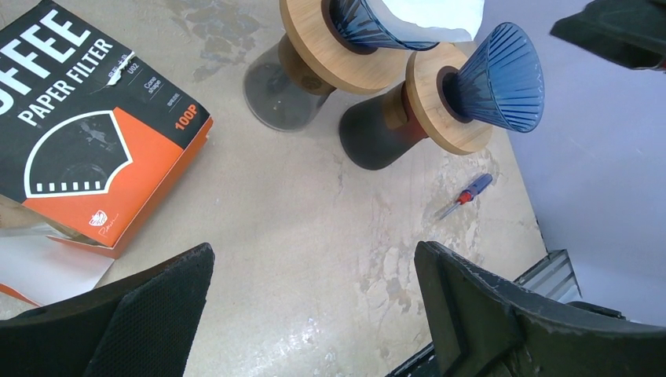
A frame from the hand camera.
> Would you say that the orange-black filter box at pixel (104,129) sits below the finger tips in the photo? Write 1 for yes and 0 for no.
0
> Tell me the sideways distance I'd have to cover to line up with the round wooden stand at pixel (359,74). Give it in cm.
2.5 centimetres to the right
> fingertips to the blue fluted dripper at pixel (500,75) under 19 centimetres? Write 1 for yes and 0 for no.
0
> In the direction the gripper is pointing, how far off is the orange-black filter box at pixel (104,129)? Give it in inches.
Approximately 4.2 inches
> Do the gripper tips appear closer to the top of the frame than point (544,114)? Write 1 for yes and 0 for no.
0
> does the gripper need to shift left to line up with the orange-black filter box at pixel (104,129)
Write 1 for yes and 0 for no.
1
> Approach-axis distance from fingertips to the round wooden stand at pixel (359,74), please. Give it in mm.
Approximately 164 millimetres
